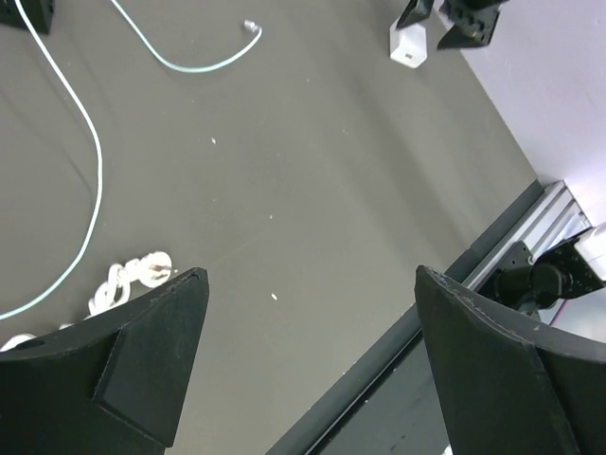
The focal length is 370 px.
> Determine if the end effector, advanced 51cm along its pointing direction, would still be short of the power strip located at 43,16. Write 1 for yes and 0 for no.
0
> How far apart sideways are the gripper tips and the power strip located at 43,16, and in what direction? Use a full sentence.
For the fingers to line up with the power strip located at 43,16, the hand should shift 10.1in left.
